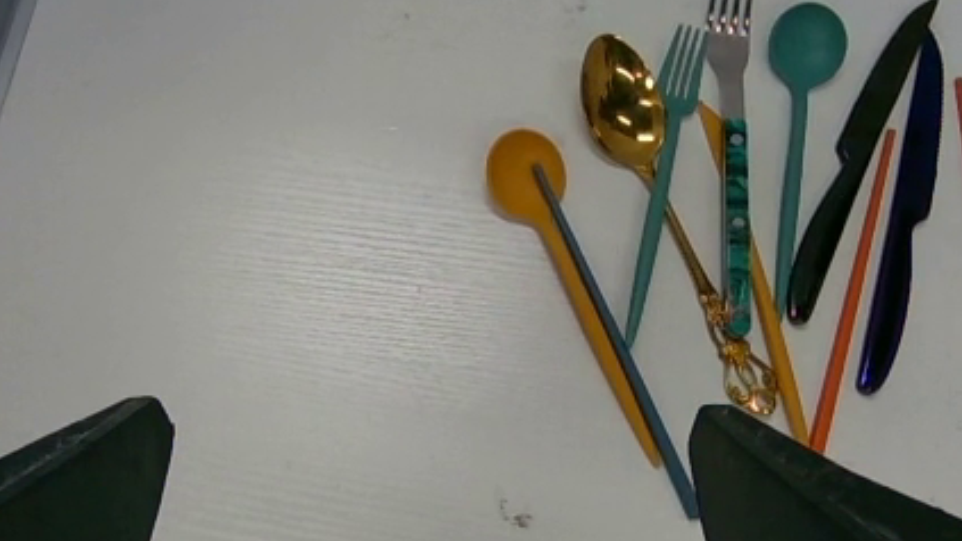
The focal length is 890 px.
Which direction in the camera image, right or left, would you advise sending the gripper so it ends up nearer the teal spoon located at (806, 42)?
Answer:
right
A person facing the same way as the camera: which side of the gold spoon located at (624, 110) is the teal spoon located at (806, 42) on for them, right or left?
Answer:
right
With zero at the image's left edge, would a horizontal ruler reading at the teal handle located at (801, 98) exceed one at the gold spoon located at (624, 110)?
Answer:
yes
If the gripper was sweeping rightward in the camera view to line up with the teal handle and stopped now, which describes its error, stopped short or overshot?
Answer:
stopped short
